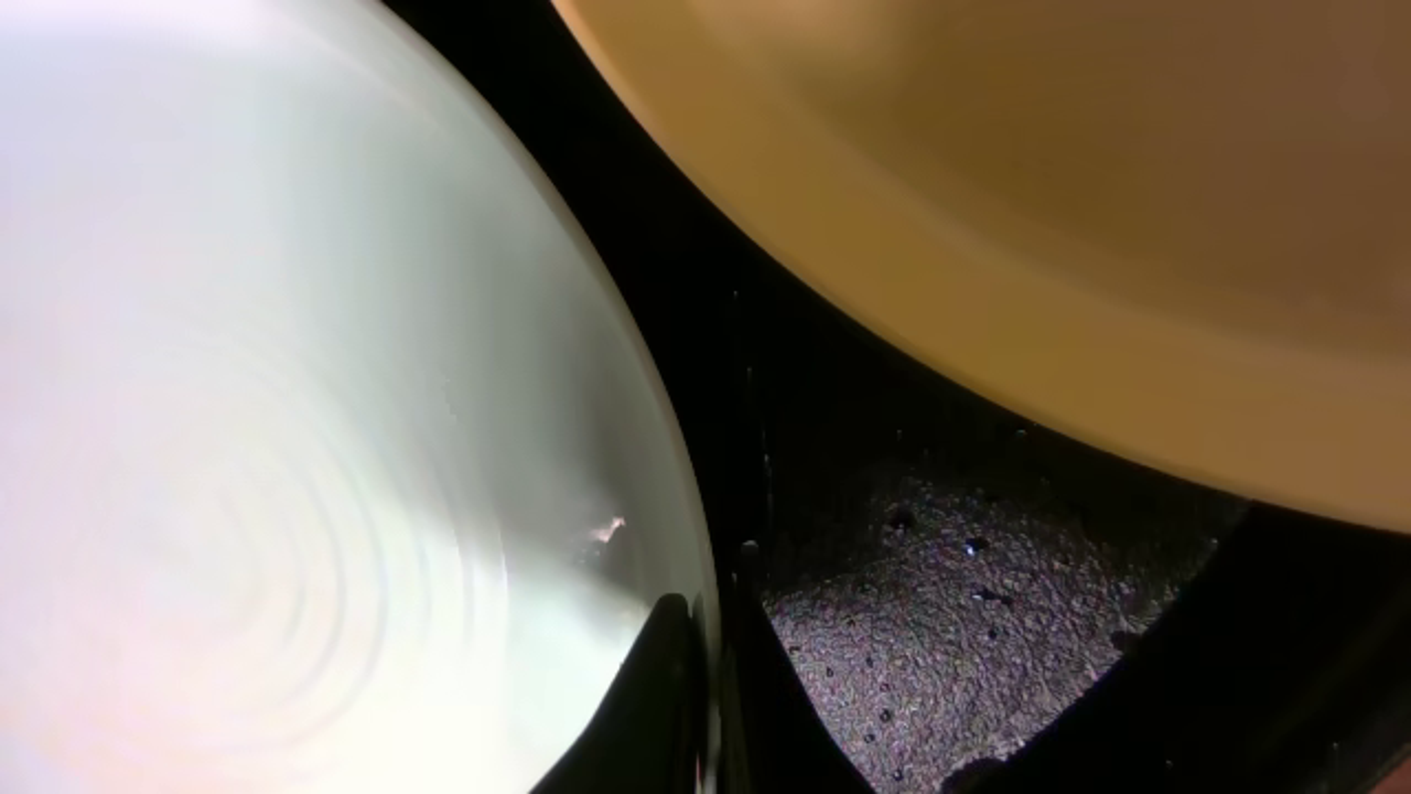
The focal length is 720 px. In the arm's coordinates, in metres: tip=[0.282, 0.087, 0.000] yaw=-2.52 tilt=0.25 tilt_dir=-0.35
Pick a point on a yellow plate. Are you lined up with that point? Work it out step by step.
Yellow plate: at (1037, 199)
Where the gripper would land: (705, 627)
Error right in the image ≈ 0.036 m
Error up in the image ≈ 0.058 m
Image right, in the arm's axes = (cos(yaw), sin(yaw)) = (cos(-2.52), sin(-2.52)) = (-0.813, -0.582)
Image up, in the arm's axes = (-sin(yaw), cos(yaw)) = (0.582, -0.813)
Move = error right * image right + error up * image up = 0.036 * (-0.813, -0.582) + 0.058 * (0.582, -0.813) = (0.004, -0.068) m
New position = tip + move = (0.282, 0.087) + (0.004, -0.068) = (0.286, 0.019) m
Length of the move = sqrt(0.004^2 + (-0.068)^2) = 0.068 m
Lined up (within 0.02 m)? 0.068 >= 0.02, so no
